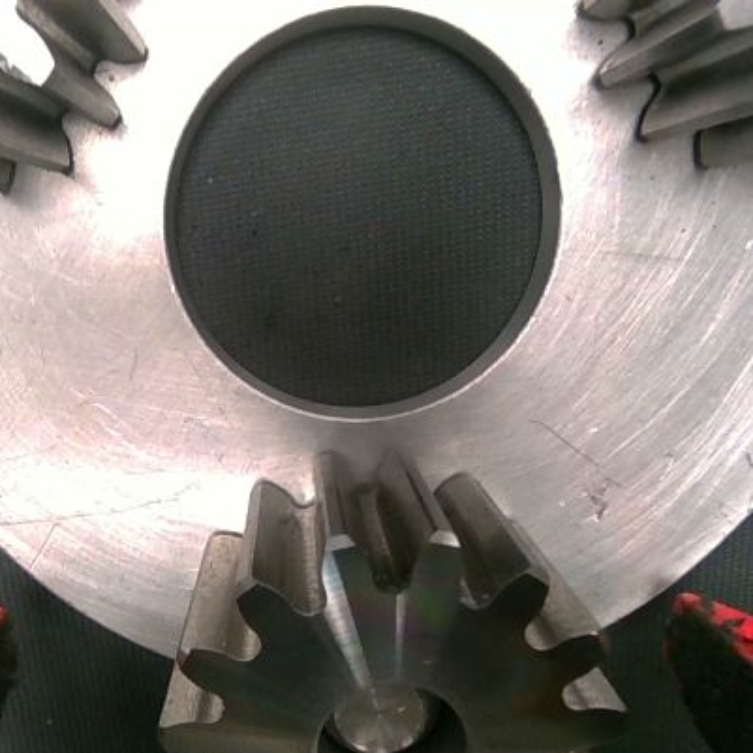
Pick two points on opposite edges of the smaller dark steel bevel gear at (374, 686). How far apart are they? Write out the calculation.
Physical size ≈ 4.8 cm
Endpoints: (185, 636), (595, 745)
Apparent size = √((595 − 185)² + (745 − 636)²) = 424 px
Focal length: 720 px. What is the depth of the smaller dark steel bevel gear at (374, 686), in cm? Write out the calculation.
Distance from the camera = focal length × physical size / apparent size = 720 × 4.8 / 424 = 8.2 cm
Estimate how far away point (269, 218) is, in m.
0.097
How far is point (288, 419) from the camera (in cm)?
10.1
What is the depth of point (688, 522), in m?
0.103
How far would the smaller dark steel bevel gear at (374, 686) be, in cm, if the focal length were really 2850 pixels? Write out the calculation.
Distance from the camera = focal length × physical size / apparent size = 2850 × 4.8 / 424 = 32.3 cm
